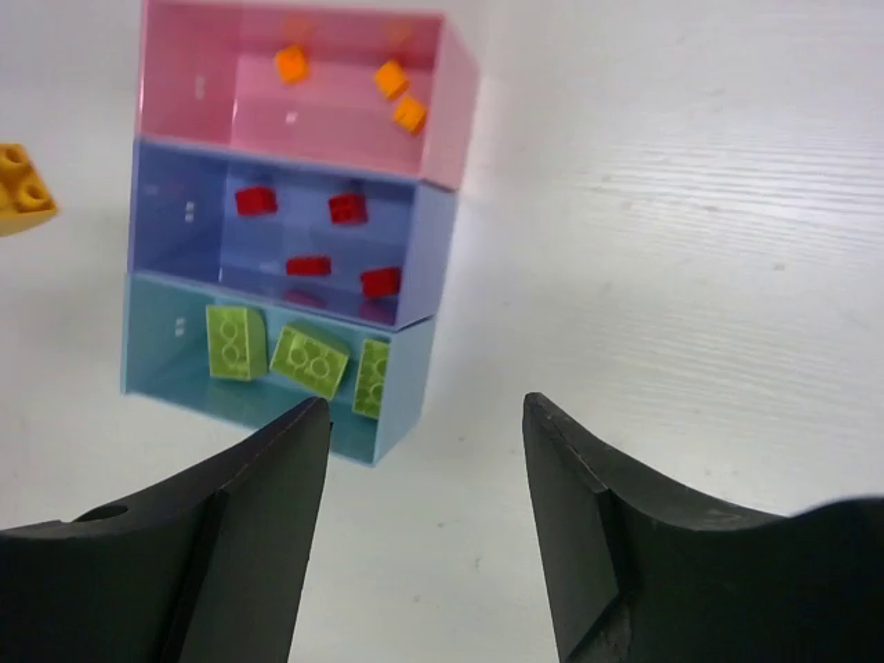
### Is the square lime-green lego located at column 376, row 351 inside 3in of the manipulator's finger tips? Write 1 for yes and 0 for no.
0

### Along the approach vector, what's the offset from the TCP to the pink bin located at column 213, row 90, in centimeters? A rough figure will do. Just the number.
25

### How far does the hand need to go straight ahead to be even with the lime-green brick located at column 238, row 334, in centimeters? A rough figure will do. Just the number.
15

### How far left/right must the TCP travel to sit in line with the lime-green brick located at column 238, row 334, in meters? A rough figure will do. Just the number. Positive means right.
-0.13

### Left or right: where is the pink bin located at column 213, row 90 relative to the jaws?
left

